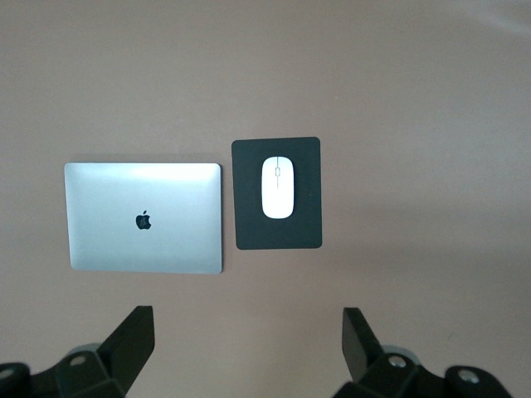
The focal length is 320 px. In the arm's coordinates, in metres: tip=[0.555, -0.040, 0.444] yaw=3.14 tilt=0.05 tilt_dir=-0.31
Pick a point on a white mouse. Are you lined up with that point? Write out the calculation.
White mouse: pixel (277, 167)
Going straight down, the gripper lands at: (274, 218)
Offset right in the image ≈ 0.008 m
Offset up in the image ≈ 0.094 m
Image right, in the arm's axes = (cos(yaw), sin(yaw)) = (cos(3.14), sin(3.14)) = (-1.000, 0.002)
Image up, in the arm's axes = (-sin(yaw), cos(yaw)) = (-0.002, -1.000)
Move = offset right × image right + offset up × image up = 0.008 × (-1.000, 0.002) + 0.094 × (-0.002, -1.000) = (-0.008, -0.094) m
New position = tip + move = (0.555, -0.040) + (-0.008, -0.094) = (0.547, -0.134) m
Distance to move = √((-0.008)² + (-0.094)²) = 0.094 m
Lined up (within 0.02 m)? 0.094 ≥ 0.02, so no
